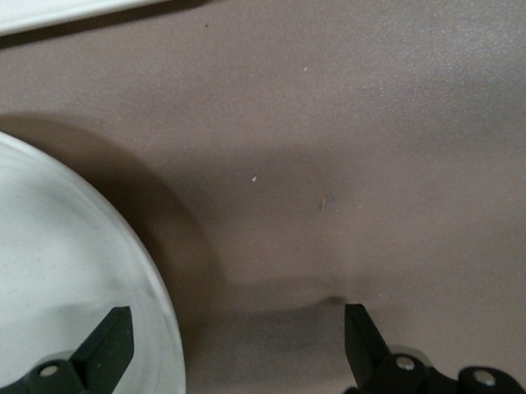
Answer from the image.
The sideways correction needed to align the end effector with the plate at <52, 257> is 3.3 inches to the left.
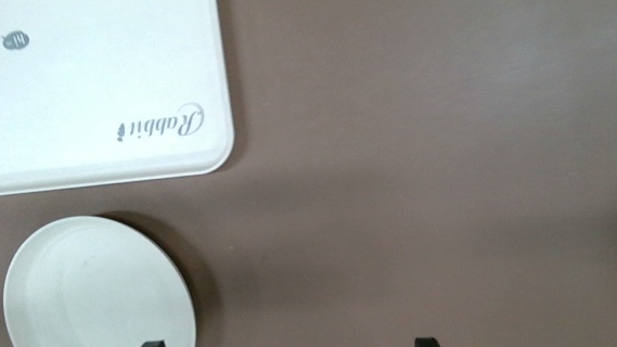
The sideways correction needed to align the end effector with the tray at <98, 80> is 7.4 inches to the left.
